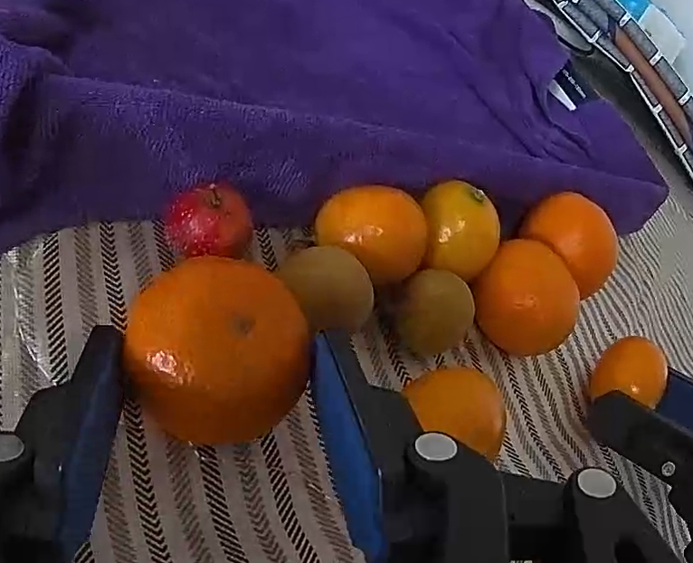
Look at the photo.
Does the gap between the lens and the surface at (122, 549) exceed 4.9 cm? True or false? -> true
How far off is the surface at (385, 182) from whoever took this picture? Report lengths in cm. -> 16.7 cm
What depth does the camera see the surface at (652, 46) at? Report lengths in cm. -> 40.2 cm
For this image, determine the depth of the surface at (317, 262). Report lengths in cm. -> 14.0 cm
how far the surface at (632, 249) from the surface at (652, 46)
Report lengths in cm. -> 23.0 cm
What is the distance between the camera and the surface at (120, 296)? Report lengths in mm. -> 131 mm
